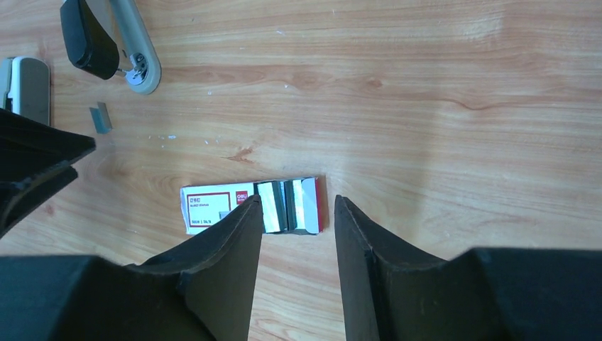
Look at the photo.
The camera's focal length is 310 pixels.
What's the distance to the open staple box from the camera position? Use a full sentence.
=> The open staple box is at a depth of 9.3 inches.
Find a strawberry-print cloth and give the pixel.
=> I don't see the strawberry-print cloth anywhere in the frame.
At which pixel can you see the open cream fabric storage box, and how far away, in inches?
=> There isn't an open cream fabric storage box in this view.
